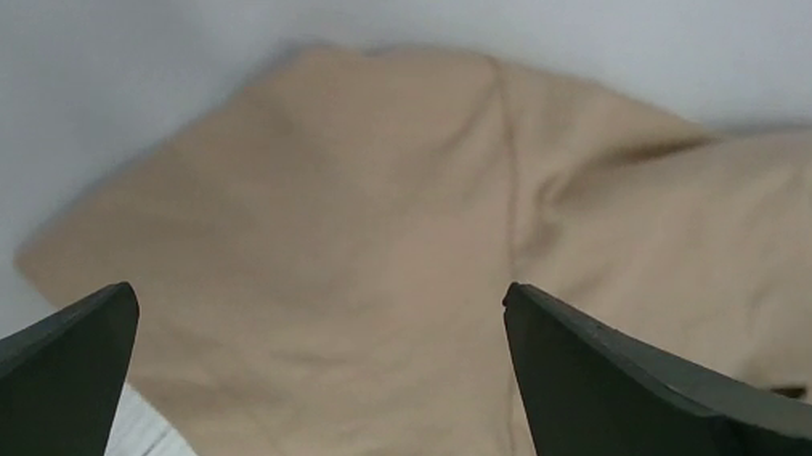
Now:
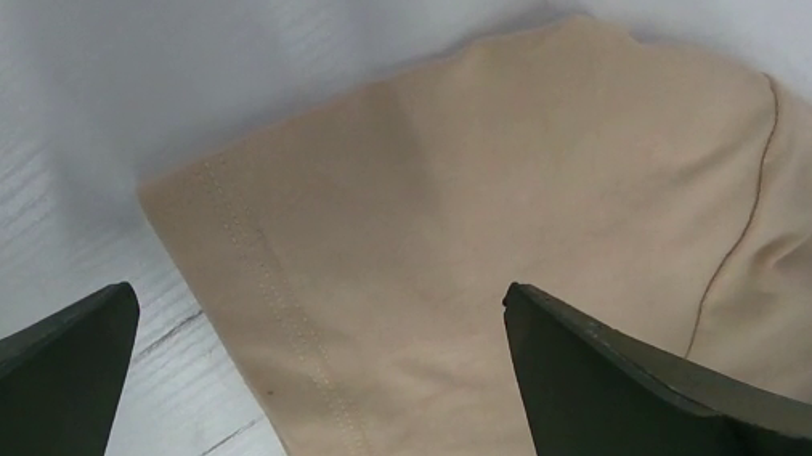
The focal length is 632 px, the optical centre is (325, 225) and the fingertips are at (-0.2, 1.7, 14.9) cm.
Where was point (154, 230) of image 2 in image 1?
[33, 286]
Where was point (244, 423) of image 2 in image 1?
[157, 436]
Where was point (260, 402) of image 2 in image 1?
[161, 412]
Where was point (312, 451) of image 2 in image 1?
[215, 445]
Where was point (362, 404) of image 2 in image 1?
[249, 396]
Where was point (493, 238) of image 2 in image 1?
[314, 234]
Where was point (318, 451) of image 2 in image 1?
[221, 444]
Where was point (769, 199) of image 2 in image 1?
[523, 151]
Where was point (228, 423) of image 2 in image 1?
[143, 439]
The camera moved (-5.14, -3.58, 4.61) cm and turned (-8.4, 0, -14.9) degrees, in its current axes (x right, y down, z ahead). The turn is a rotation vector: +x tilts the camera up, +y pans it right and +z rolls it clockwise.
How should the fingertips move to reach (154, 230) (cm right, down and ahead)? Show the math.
In image 1: (33, 286)
Lens distortion: small
Without the rotation = (33, 286) rotated by (8.4, 0, 14.9) degrees = (38, 117)
Parallax in x = 38 - 154 = -116 px
Pixels from centre = 38 - 325 = -287 px
Depth = (focal length * move right - pixels from centre * move ahead) / parallax = (632 * (-5.14) - (-287) * 4.61) / (-116) = (-3248.48 - (-1323.07)) / (-116) = -1925.41 / (-116) = 16.6 cm
Right of the camera = (x - centre x) * depth / focal length = (154 - 325) * 16.6 / 632 = -4.5 cm
Down from the camera = (y - centre y) * depth / focal length = (230 - 225) * 16.6 / 632 = 0.1 cm
From the fingertips = (right, down, depth) - fingertips = (-4.5, 0.1, 16.6) - (-0.2, 1.7, 14.9) = (-4.3, -1.6, 1.7) cm
Between the fingers? no
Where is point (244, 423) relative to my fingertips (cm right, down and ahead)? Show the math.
In image 1: (157, 436)
Lens distortion: small
Without the rotation = (157, 436) rotated by (8.4, 0, 14.9) degrees = (127, 290)
Parallax in y = 290 - 423 = -133 px
Pixels from centre = 290 - 225 = 65 px
Depth = (focal length * move down - pixels from centre * move ahead) / parallax = (632 * (-3.58) - 65 * 4.61) / (-133) = (-2262.56 - 299.65) / (-133) = -2562.21 / (-133) = 19.3 cm
Right of the camera = (x - centre x) * depth / focal length = (244 - 325) * 19.3 / 632 = -2.5 cm
Down from the camera = (y - centre y) * depth / focal length = (423 - 225) * 19.3 / 632 = 6.0 cm
From the fingertips = (right, down, depth) - fingertips = (-2.5, 6.0, 19.3) - (-0.2, 1.7, 14.9) = (-2.3, 4.3, 4.4) cm
Between the fingers? no
